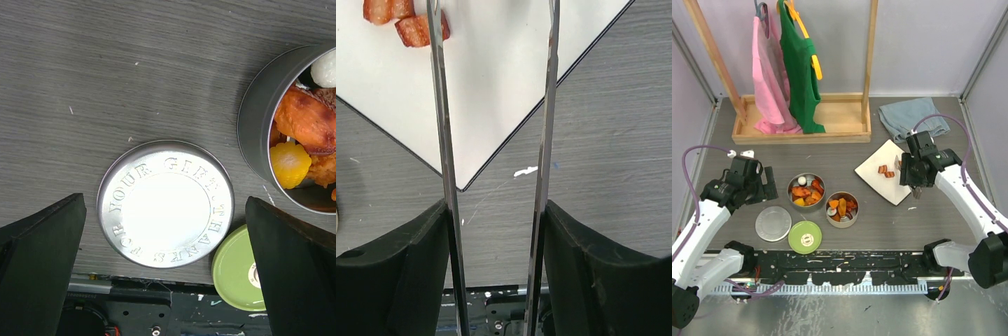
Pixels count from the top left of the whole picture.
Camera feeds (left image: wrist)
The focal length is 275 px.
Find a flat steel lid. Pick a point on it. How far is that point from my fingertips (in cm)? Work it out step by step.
Where the fingertips would meet: pixel (164, 200), depth: about 14.9 cm
Flat steel lid: pixel (165, 203), depth: about 25.7 cm
Ahead = object depth - fingertip depth = 25.7 - 14.9 = 10.8 cm
Right of the fingertips: about -0.1 cm
Down from the fingertips: about 1.5 cm
Distance = sqrt(ahead^2 + right^2 + down^2) = sqrt(10.8^2 + (-0.1)^2 + 1.5^2) = 10.9 cm
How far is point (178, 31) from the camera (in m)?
0.225
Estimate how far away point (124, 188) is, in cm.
24.9
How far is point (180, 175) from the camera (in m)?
0.250
